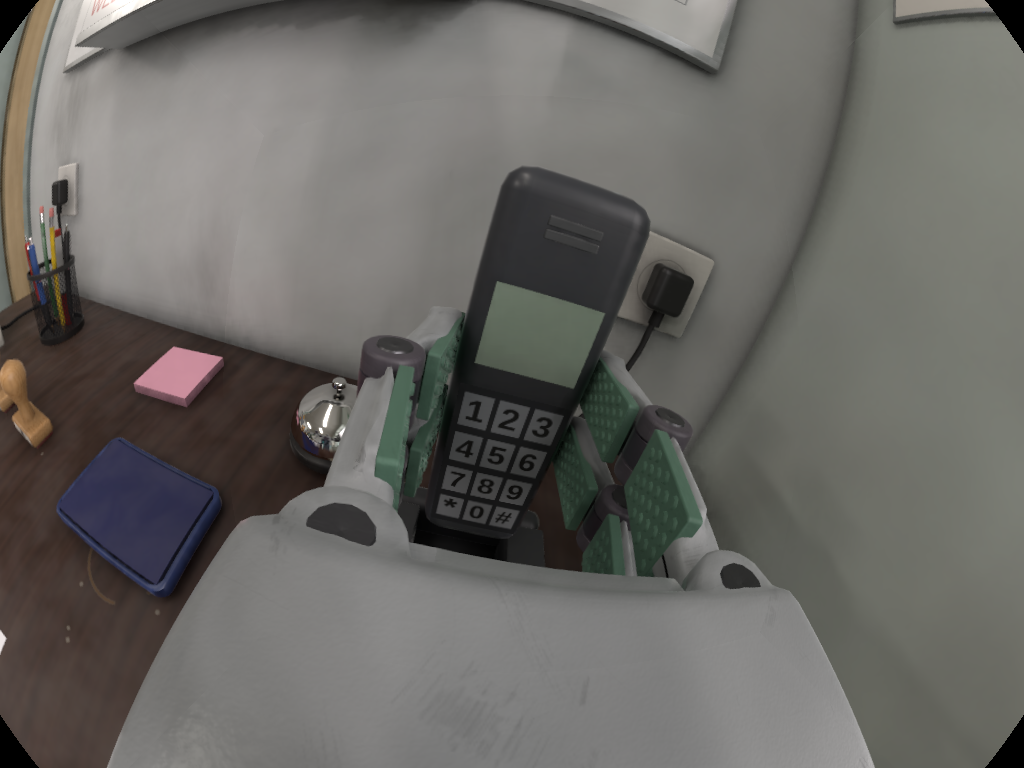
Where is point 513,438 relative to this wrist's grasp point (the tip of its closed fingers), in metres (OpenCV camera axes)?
(0.000, 0.011, 0.005)

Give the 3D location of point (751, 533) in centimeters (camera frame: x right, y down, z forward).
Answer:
(22.7, 14.2, 27.7)

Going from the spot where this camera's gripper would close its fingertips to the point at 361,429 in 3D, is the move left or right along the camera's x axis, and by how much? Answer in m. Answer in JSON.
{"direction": "left", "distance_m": 0.027}

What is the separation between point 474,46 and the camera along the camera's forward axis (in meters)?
0.207

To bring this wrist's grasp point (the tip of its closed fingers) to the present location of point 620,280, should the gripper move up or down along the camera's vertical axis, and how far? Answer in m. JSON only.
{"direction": "up", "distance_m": 0.040}

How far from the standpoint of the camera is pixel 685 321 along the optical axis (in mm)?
321

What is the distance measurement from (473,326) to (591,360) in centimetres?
4.0

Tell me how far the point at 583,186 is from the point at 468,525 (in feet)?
0.479

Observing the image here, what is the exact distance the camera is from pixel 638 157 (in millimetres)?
255

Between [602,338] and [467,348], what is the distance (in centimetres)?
4.4

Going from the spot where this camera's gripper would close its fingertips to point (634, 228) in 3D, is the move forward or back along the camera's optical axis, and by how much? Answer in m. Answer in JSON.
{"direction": "back", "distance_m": 0.034}

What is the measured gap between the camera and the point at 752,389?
0.331 m

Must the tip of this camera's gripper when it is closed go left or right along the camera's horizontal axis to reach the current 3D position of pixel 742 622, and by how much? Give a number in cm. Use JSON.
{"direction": "right", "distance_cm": 2.9}

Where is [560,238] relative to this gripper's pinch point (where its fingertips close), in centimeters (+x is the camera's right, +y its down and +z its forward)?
(1.3, -5.0, -3.2)

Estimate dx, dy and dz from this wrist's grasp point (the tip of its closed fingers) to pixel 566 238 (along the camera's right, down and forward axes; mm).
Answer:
(15, -50, -32)

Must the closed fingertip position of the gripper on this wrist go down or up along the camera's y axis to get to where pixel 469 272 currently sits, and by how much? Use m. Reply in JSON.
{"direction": "up", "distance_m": 0.107}

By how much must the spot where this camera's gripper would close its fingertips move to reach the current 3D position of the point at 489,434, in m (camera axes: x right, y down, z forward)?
(-0.008, 0.009, 0.004)

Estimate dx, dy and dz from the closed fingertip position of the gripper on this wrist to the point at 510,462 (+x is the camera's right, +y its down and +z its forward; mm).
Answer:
(-1, 21, 11)

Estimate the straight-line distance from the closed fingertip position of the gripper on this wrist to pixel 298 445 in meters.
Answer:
0.207

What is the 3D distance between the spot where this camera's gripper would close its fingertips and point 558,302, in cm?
4.2
